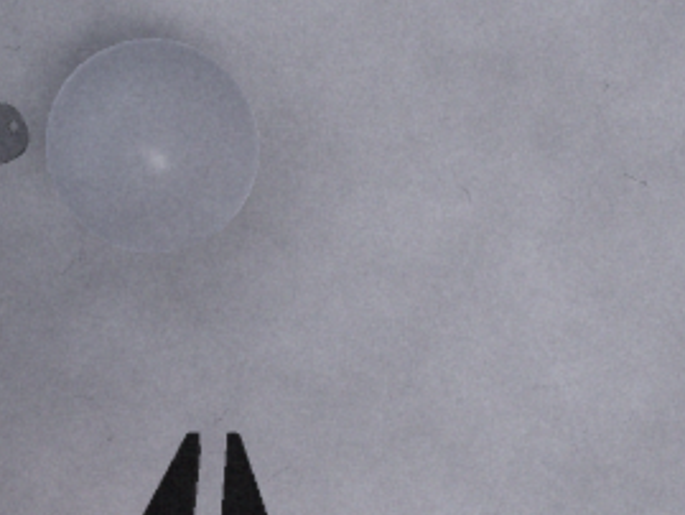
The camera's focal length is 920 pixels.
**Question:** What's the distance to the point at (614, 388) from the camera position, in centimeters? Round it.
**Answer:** I'd estimate 33 centimeters.

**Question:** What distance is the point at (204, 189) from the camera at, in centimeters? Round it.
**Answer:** Roughly 27 centimeters from the viewpoint.

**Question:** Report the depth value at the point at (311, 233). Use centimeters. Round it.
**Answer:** About 33 centimeters.

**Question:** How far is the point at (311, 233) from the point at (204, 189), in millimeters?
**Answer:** roughly 66 millimeters

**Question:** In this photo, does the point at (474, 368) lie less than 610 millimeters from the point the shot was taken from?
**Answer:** yes

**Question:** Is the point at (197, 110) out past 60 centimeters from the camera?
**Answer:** no

